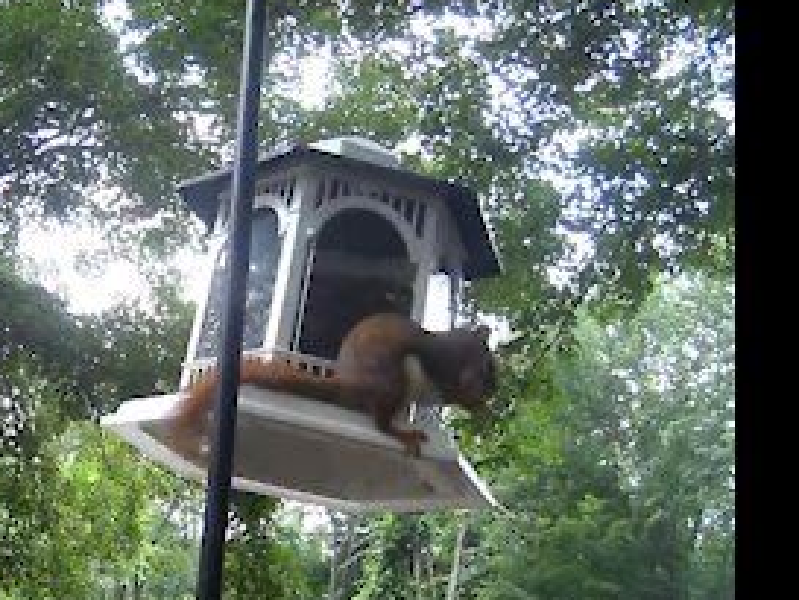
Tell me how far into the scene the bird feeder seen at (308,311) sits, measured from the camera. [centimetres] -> 162.5 centimetres
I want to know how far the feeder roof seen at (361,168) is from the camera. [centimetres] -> 164.7 centimetres
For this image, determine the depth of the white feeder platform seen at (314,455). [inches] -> 63.4 inches
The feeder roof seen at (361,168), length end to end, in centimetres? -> 22.3 centimetres
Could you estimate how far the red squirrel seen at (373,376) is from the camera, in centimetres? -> 159.8 centimetres
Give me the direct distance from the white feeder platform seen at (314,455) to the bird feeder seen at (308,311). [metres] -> 0.103 metres
